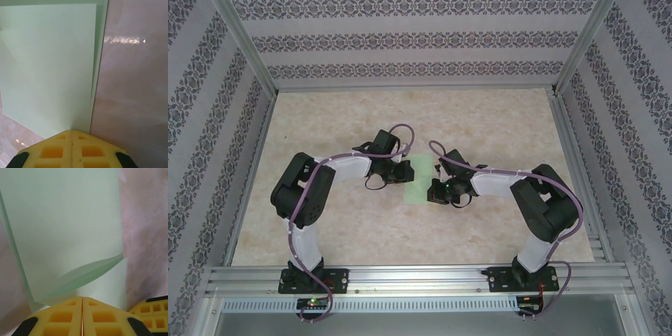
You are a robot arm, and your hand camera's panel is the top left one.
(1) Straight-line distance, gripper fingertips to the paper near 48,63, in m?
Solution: 0.052
